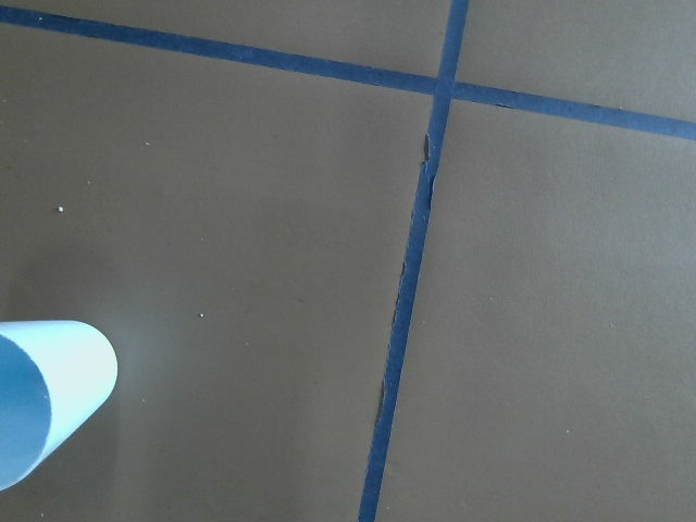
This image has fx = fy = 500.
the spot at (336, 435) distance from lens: 0.304 m.
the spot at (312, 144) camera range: 0.298 m.
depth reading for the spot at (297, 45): 0.297 m.
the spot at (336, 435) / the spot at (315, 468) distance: 0.024 m.
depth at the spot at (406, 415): 0.303 m.
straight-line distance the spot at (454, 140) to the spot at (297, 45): 0.108 m.
